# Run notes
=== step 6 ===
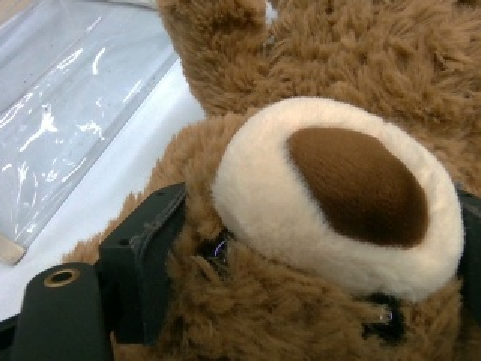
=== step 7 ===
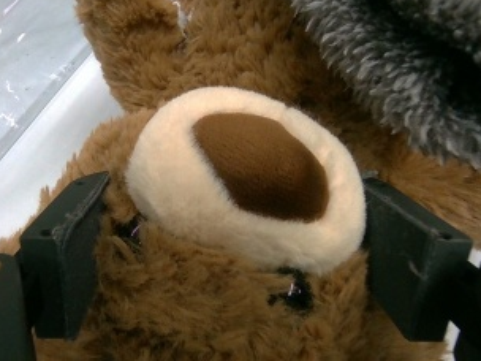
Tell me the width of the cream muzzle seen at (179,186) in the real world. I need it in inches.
Approximately 1.5 in.
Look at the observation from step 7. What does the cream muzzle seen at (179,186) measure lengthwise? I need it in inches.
About 2.2 in.
